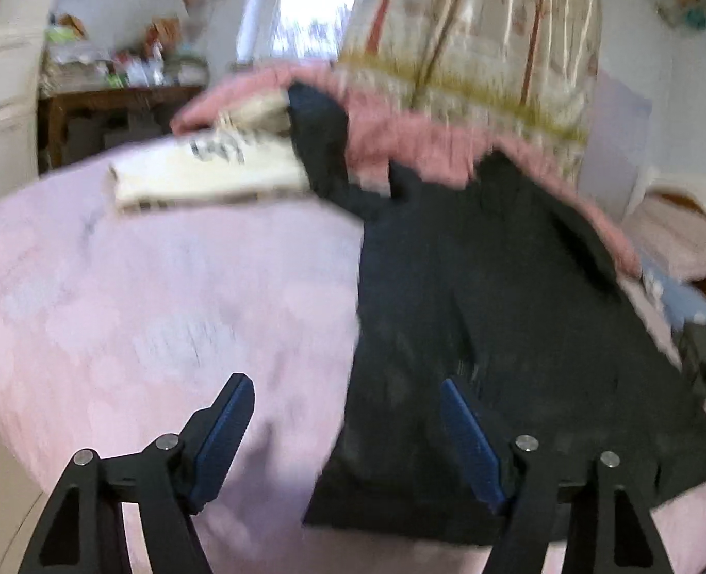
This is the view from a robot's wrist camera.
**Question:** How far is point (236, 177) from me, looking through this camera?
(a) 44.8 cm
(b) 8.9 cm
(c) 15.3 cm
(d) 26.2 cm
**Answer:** a

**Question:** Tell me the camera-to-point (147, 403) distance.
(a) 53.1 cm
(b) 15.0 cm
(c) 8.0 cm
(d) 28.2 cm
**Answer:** b

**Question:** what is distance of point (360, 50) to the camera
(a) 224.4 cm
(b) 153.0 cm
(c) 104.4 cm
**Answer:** c

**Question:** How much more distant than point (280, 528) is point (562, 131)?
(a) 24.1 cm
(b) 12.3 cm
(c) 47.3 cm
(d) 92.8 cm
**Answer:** d

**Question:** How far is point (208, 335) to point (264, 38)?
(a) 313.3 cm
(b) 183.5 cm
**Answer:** b

